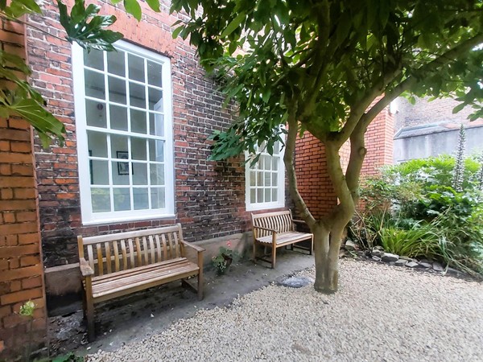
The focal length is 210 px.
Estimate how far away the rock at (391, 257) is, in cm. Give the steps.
Edge pixels: (381, 256), (398, 259)
Physical size ≈ 33.3 cm
Size in the image = √((398 - 381)² + (259 - 256)²) = 17 px
Depth = focal length × physical size / size in the image = 210 × 33.3 / 17 = 411.4 cm
